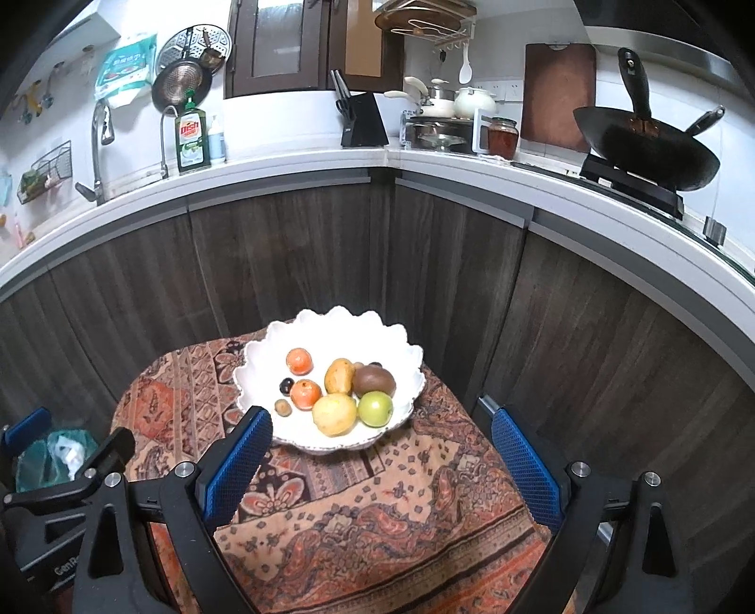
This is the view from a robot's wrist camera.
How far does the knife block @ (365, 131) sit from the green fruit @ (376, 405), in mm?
984
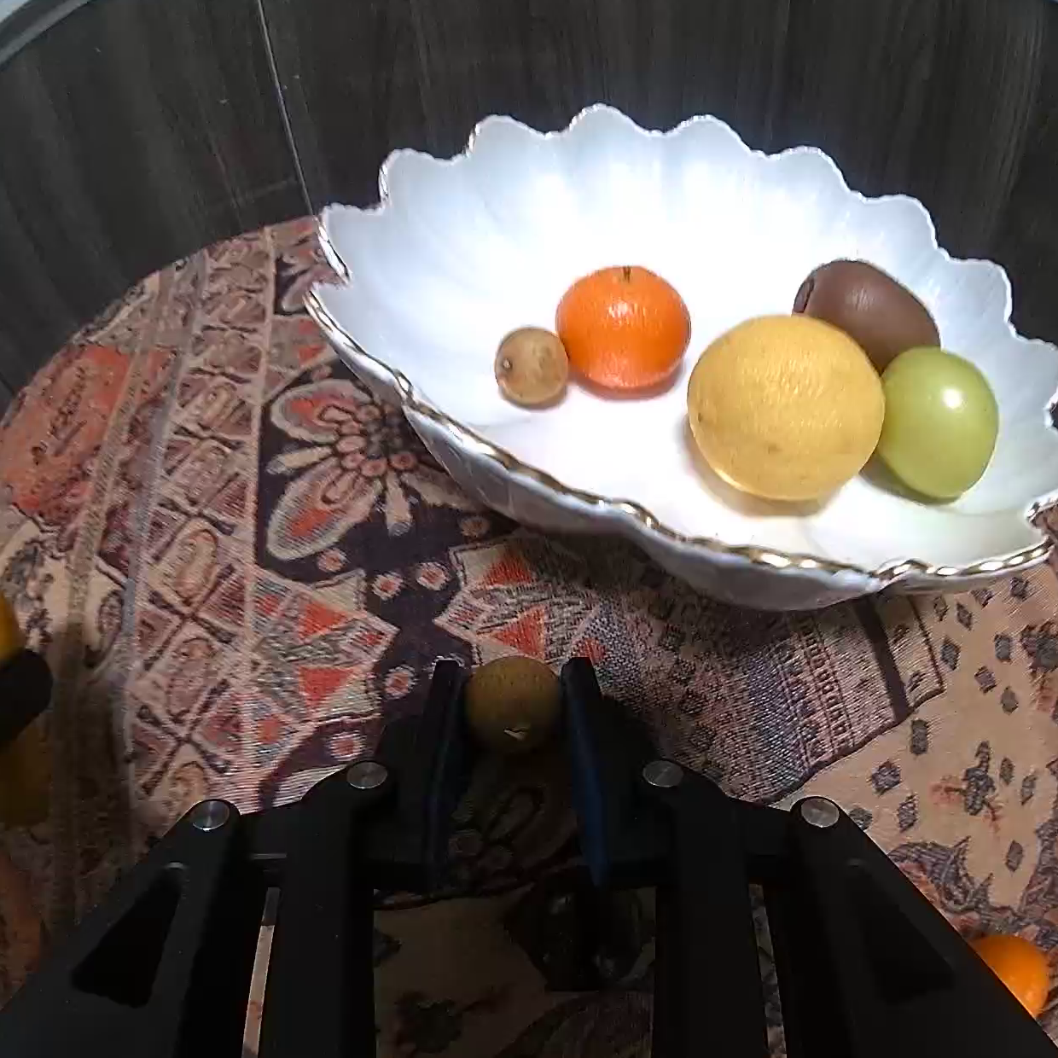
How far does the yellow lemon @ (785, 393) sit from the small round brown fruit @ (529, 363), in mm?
79
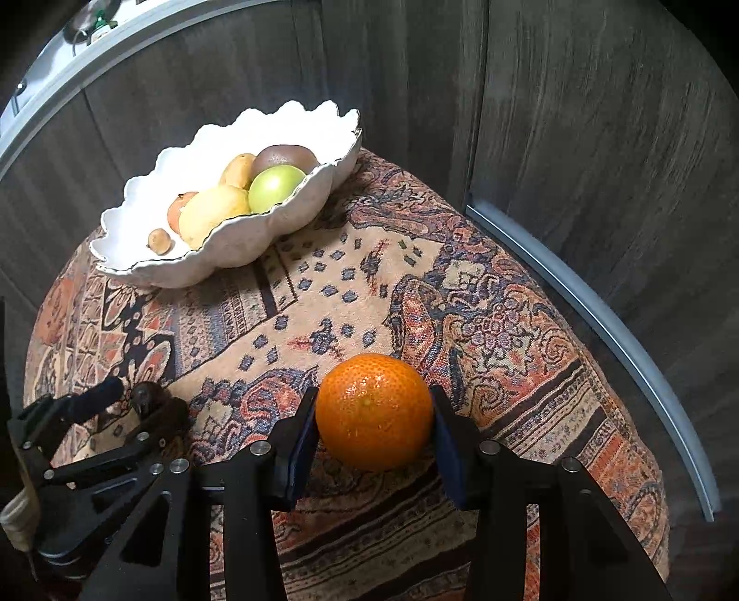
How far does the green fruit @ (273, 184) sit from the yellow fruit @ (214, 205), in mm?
47
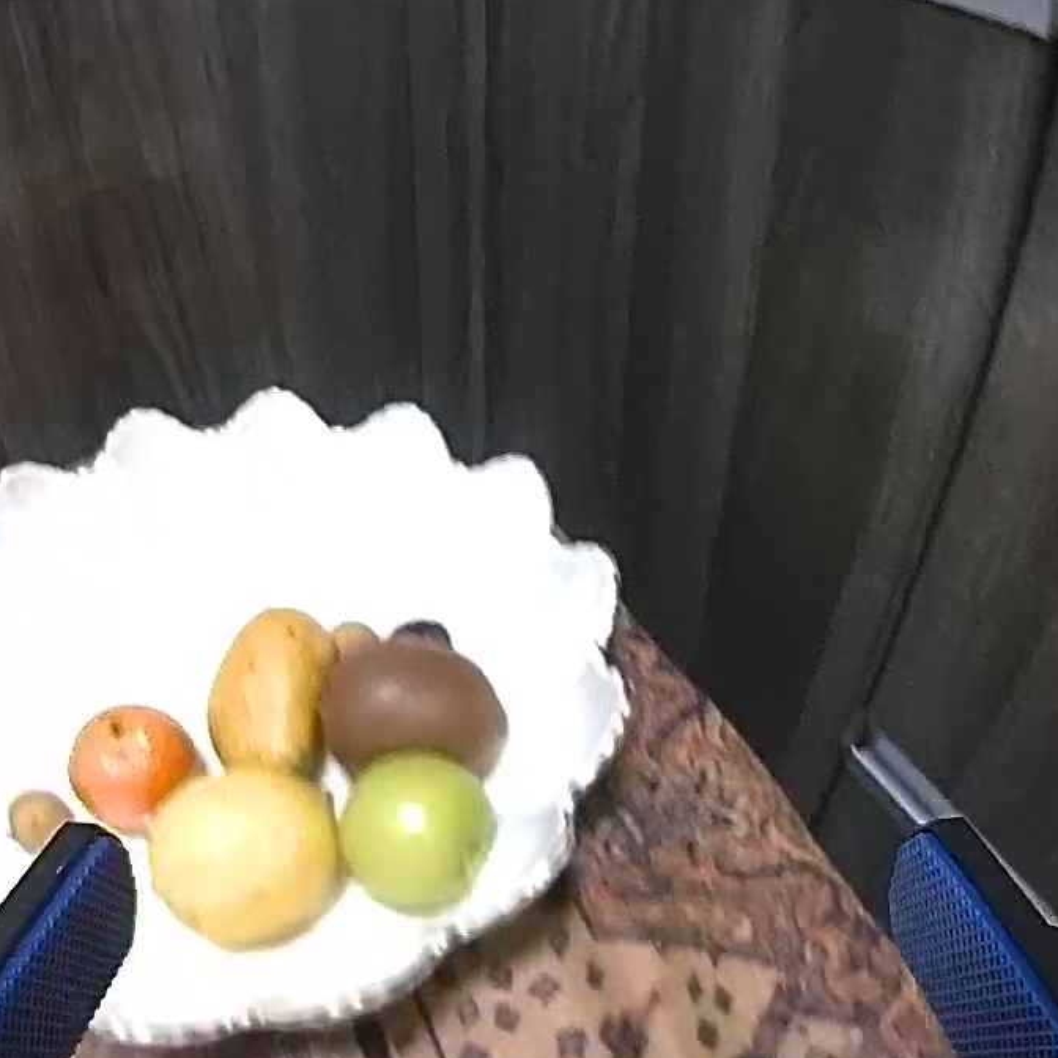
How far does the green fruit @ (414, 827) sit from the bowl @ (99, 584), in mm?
199
